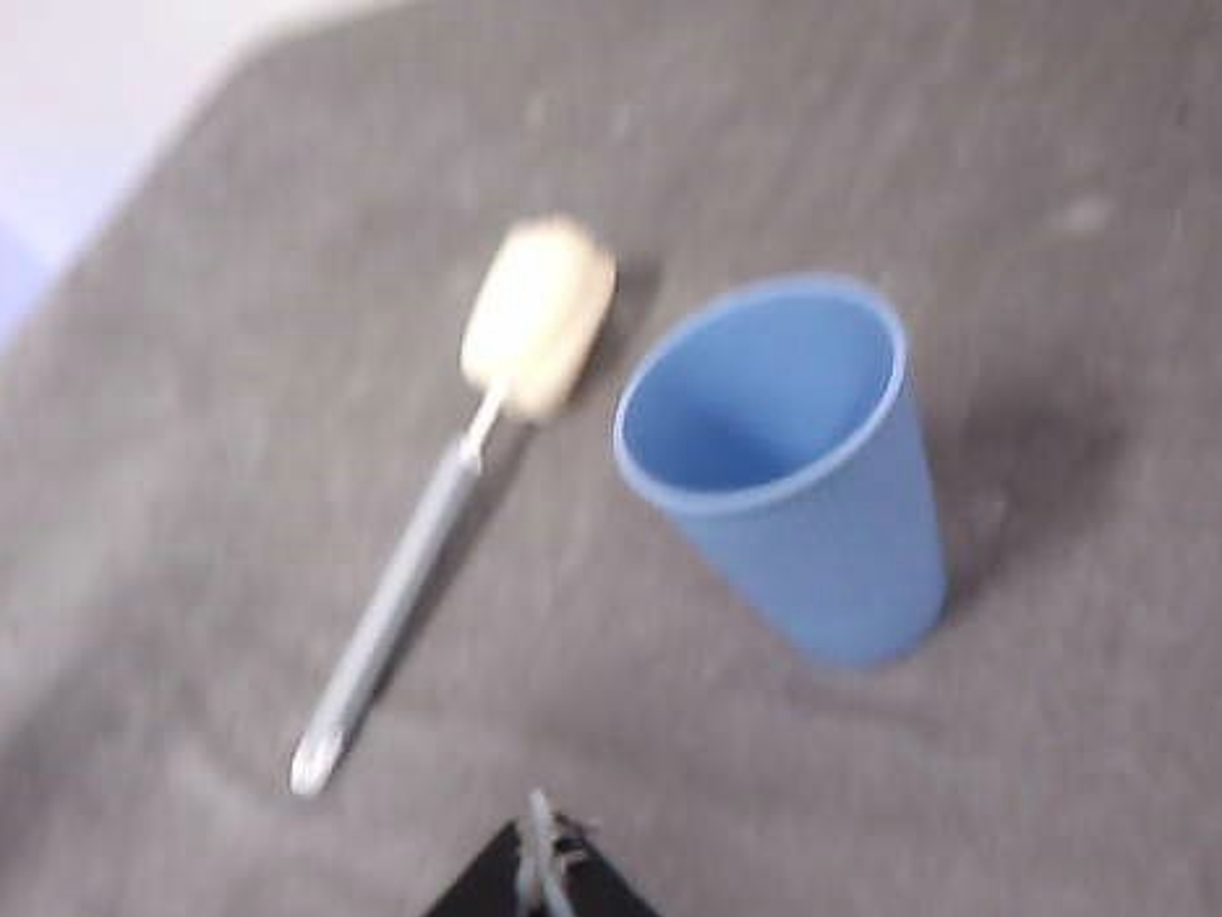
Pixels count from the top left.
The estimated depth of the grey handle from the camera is 0.490m.
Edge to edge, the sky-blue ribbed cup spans 0.075m.
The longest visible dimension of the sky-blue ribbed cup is 0.114m.
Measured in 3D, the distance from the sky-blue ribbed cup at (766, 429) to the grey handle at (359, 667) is 0.201m.
